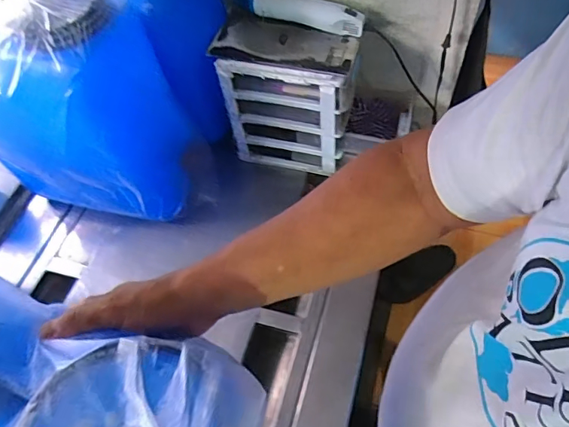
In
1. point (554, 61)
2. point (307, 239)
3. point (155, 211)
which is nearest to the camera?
point (554, 61)

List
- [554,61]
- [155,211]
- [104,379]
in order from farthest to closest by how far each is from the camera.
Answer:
[155,211]
[104,379]
[554,61]

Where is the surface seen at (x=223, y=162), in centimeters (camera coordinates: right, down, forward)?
(-11.1, -10.2, 89.8)

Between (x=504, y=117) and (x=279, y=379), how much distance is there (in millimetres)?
598

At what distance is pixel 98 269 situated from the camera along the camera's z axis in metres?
0.857

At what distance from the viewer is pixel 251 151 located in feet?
2.955

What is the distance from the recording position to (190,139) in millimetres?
823

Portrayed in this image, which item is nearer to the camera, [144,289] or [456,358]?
[456,358]

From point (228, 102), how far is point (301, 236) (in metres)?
0.493

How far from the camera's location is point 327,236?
0.368 metres

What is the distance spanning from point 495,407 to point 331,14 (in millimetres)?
595

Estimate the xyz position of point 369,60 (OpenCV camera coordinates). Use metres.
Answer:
(0.151, -0.269, 0.776)

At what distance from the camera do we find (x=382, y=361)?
4.229 ft

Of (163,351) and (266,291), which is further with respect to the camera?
(266,291)

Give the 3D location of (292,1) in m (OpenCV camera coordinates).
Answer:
(0.015, -0.337, 0.709)

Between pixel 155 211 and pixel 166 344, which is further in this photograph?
pixel 155 211

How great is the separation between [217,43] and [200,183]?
257 millimetres

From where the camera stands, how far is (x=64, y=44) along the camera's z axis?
0.545m

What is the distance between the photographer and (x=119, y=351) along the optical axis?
0.319 metres

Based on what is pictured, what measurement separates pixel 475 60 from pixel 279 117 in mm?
408

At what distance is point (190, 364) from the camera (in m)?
0.317

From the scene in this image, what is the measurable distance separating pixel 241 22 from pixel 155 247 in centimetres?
43.0

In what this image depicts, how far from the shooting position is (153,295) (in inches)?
15.21
